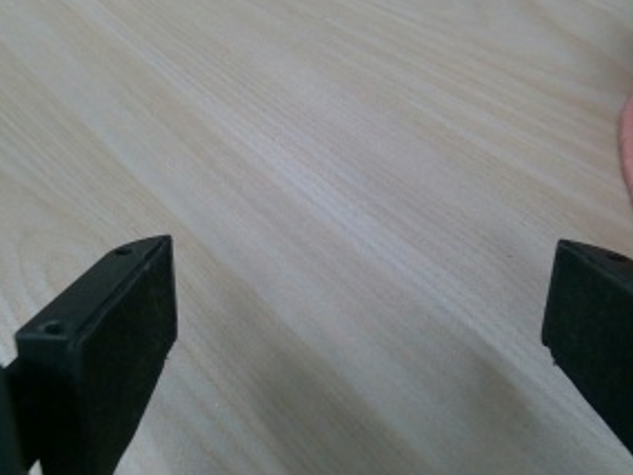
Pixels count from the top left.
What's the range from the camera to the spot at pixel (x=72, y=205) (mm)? About 151 millimetres
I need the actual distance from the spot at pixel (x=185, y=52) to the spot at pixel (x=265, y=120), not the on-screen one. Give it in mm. About 48 millimetres
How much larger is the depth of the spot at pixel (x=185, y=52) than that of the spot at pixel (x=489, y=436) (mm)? About 67 millimetres
